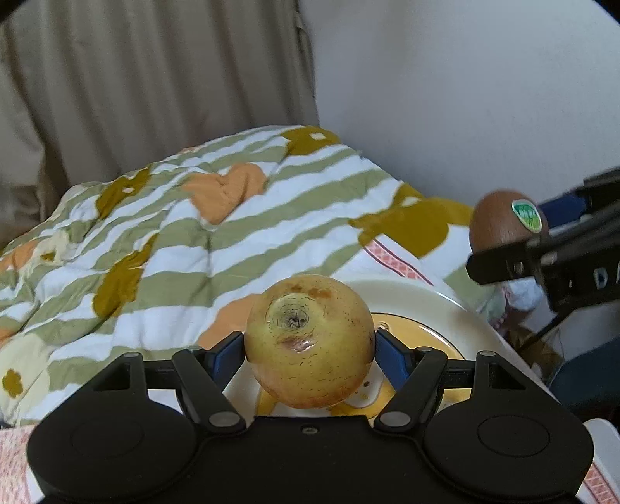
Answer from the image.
Q: Is the distance from the camera to the apple at <309, 341> greater than the distance to the cream plate at <419, 295>? Write 1 for yes and 0 for no.
A: 0
Q: Let me check the distance from the cream plate at <419, 295> to the apple at <309, 341>. Report lengths in m.
A: 0.13
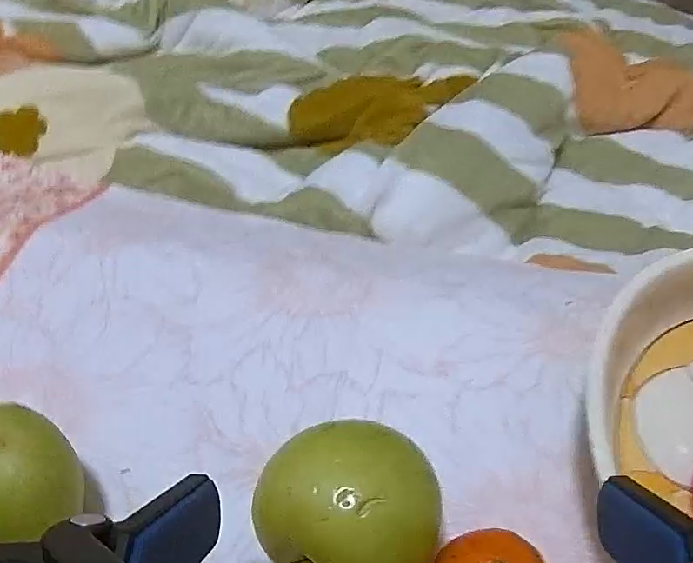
Q: Is the distance from the camera to the green apple at <345, 510> greater than the distance to pixel <574, 500>? Write 1 for yes and 0 for no.
A: 0
Q: Let me check the distance from pixel <267, 393> to the cream bowl at <611, 360>. Report lengths in m.
A: 0.13
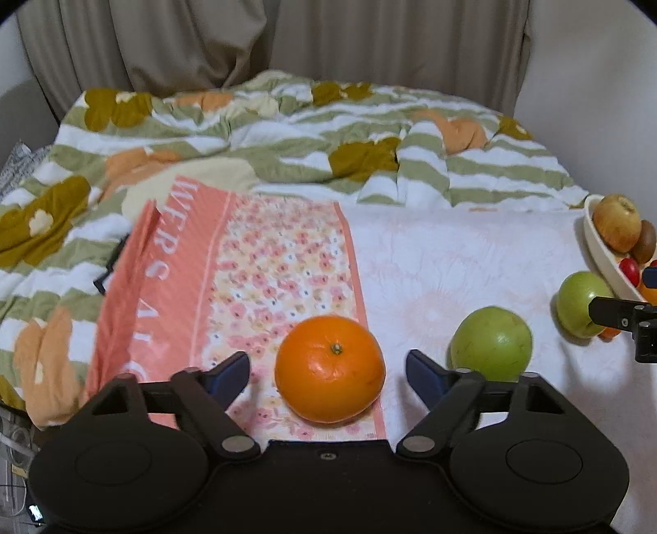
Q: Is the distance from the camera to pixel <365, 151> greater than the distance to the large orange at <329, 369>? Write 1 for yes and 0 for no.
A: 1
Q: Let me check the distance from pixel <365, 151> to the striped floral quilt at <287, 134>. Report lengths in m.
A: 0.20
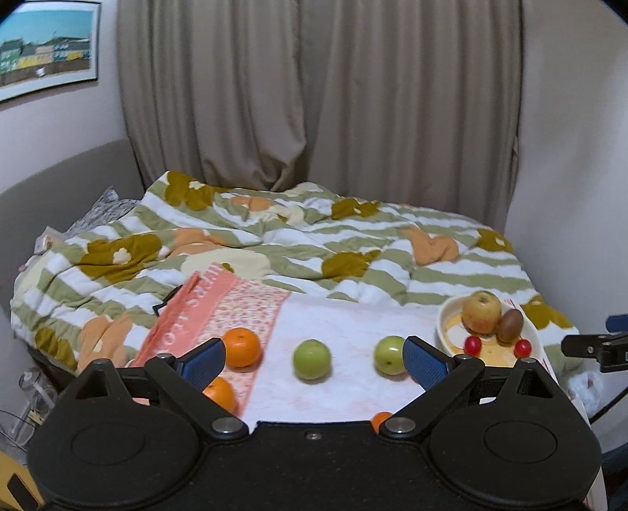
Q: Is the distance from the camera to pixel <285, 365> greater than the distance to the plate at <448, 315>? Write 1 for yes and 0 for no.
A: 0
Q: Let me check the distance from the green fruit at <312, 359> to the plate at <448, 315>. Report lengths in m.
A: 0.25
